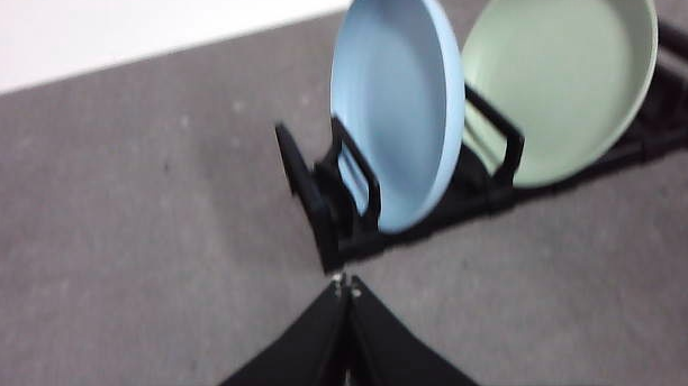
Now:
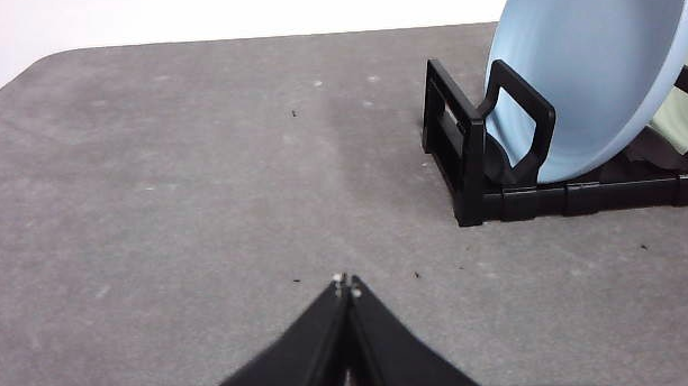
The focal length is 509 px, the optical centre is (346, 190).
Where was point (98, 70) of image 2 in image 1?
out of view
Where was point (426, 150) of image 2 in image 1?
[292, 193]
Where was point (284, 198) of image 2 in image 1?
[172, 275]
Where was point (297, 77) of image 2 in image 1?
[163, 117]
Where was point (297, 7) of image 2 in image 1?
[148, 28]
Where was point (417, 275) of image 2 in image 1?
hidden
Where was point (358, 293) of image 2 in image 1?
on the gripper
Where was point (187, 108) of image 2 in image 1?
[59, 180]
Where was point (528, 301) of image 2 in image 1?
hidden
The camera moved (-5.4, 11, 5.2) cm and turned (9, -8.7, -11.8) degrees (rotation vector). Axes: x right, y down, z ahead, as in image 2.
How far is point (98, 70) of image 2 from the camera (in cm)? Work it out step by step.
Match in image 1: out of view, so can't triangulate
Estimated depth ≈ 64.6 cm
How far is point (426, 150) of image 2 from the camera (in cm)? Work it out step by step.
Match in image 1: (292, 193)
Lens distortion: small
With the camera's turn undone = (292, 193) rotated by (-9, 8.7, 11.8) degrees = (361, 270)
Parallax in y = 270 − 150 = 120 px
Pixels from centre = 270 − 190 = 80 px
Depth = (focal length × move down − pixels from centre × move ahead) / parallax = (509 × 11 − 80 × 5.2) / 120 = (5599 − 416) / 120 = 5183 / 120 = 43.2 cm
